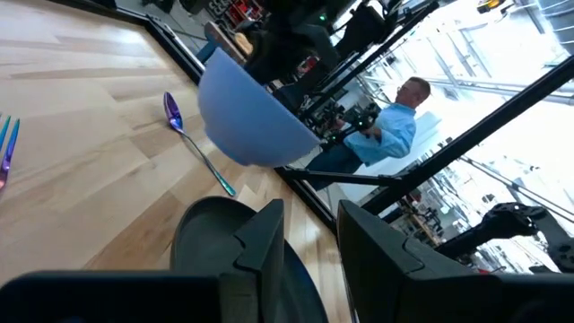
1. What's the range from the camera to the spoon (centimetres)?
49.0 cm
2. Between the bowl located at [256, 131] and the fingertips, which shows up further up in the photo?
the bowl located at [256, 131]
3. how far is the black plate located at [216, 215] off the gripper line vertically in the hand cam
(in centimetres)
down: 14.1 cm
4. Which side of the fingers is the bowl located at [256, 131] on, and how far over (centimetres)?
left: 3.9 cm
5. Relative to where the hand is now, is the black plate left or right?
left
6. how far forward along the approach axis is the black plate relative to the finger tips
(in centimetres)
24.3 cm
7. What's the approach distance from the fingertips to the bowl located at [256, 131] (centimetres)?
14.7 cm
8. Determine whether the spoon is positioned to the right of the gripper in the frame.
no
